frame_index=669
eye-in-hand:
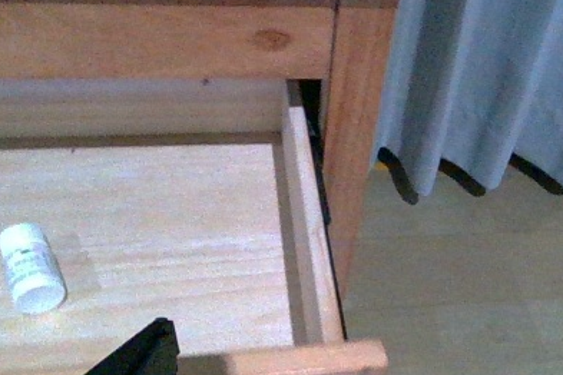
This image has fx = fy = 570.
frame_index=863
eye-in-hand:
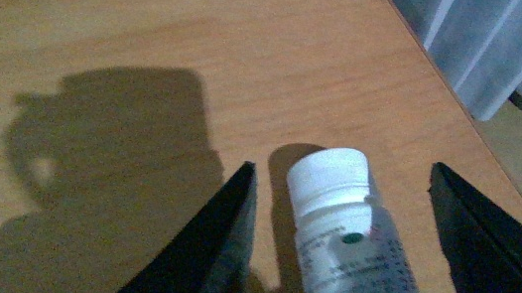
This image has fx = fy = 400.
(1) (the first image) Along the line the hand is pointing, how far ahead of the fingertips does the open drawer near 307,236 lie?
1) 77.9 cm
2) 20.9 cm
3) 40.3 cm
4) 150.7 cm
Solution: 2)
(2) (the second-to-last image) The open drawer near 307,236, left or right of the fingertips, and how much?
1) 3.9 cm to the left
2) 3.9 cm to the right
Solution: 1)
